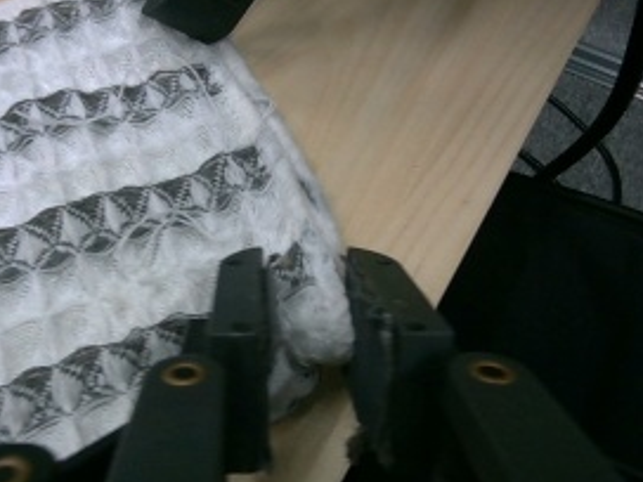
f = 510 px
The range from the camera to pixel <13, 334> is 3.8 inches.
The range from the camera to pixel <268, 22> is 6.1 inches.
The range from the camera to pixel <497, 102> is 5.8 inches.
The range from the camera to pixel <65, 374> is 3.7 inches.
The range from the camera to pixel <105, 360> is 3.7 inches.
The range from the camera to pixel <91, 476> is 2.3 inches.
Looking through the camera, pixel <131, 209> is about 4.4 inches away.
The real-world distance between pixel <268, 22> and pixel <13, 334> is approximately 4.4 inches.
